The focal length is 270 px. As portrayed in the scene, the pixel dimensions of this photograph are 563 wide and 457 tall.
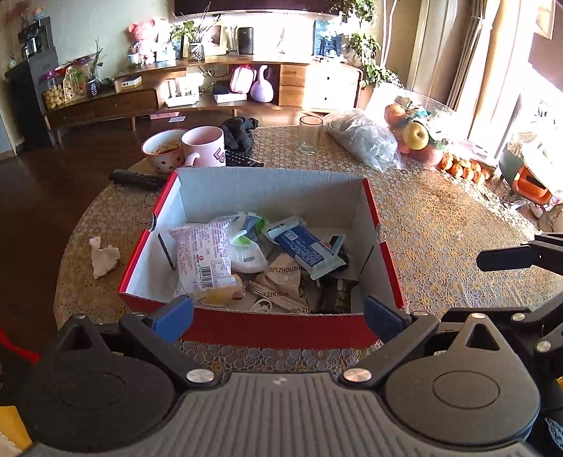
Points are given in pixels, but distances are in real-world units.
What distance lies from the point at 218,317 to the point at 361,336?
15.3 cm

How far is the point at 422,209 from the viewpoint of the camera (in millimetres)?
495

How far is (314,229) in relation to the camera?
1.418 feet

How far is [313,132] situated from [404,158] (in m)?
0.261

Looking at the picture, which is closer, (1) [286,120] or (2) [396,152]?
(2) [396,152]

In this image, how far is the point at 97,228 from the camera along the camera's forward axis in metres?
0.415

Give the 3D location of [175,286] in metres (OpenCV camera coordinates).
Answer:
(-0.148, 0.081, 0.347)

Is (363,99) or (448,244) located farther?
(363,99)

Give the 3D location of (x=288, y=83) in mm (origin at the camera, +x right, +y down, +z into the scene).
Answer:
(48, -922, 1522)

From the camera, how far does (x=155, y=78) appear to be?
154.5 centimetres

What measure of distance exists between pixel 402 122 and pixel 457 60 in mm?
1269

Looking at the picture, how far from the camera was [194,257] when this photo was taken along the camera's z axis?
0.877ft

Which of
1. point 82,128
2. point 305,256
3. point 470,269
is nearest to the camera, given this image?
point 305,256

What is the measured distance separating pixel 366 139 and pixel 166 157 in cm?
42.6

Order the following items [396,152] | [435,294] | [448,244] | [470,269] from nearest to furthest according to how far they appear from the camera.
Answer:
[435,294] < [470,269] < [448,244] < [396,152]

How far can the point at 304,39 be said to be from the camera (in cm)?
156.7

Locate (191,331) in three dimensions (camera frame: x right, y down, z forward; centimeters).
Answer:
(-9.9, 11.3, 26.8)

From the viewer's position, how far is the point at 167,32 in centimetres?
142.5

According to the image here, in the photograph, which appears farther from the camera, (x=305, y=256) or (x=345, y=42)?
(x=345, y=42)

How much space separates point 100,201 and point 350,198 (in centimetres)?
49.1

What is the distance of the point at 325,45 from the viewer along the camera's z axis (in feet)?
5.177

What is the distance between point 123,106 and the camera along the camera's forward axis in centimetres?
154.6

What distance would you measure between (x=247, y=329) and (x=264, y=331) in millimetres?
17
